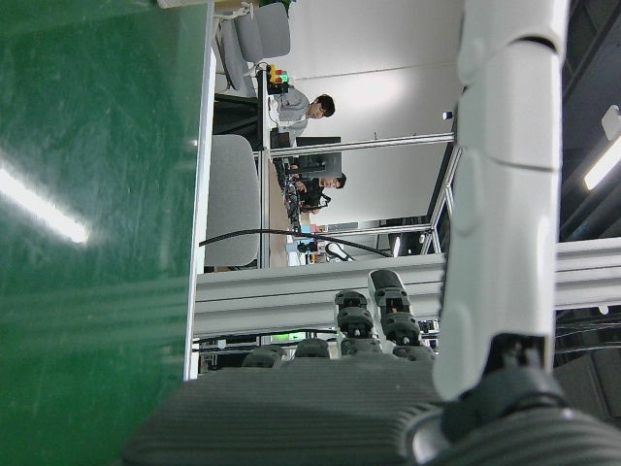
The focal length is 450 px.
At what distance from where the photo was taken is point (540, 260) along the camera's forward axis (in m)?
0.067

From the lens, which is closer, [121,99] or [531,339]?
[531,339]

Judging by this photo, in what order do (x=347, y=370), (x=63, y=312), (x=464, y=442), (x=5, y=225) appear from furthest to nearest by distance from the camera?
(x=63, y=312) > (x=5, y=225) > (x=347, y=370) > (x=464, y=442)

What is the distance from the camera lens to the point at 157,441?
2.90 inches

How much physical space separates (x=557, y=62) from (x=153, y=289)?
0.226 metres

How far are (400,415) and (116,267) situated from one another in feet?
0.546

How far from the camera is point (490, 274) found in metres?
0.067

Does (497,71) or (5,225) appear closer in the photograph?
(497,71)

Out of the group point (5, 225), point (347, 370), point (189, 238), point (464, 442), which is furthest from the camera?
point (189, 238)

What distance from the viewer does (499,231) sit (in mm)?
68

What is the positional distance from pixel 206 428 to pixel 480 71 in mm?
75

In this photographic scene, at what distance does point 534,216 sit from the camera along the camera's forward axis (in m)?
0.068

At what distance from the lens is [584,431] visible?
6.0 centimetres

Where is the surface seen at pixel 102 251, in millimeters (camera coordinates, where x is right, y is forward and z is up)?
(-90, 193, -7)

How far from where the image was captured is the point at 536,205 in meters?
0.068

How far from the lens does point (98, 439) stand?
0.178 m

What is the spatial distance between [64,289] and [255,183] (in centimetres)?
143.9

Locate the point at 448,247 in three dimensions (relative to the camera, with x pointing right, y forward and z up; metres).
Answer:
(0.023, 0.077, -0.002)

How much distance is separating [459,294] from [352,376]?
0.103ft

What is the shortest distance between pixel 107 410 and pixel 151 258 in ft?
0.285

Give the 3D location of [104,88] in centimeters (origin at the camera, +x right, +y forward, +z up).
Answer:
(-9.5, 20.6, 6.8)

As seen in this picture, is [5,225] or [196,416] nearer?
[196,416]

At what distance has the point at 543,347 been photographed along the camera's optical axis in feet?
0.216
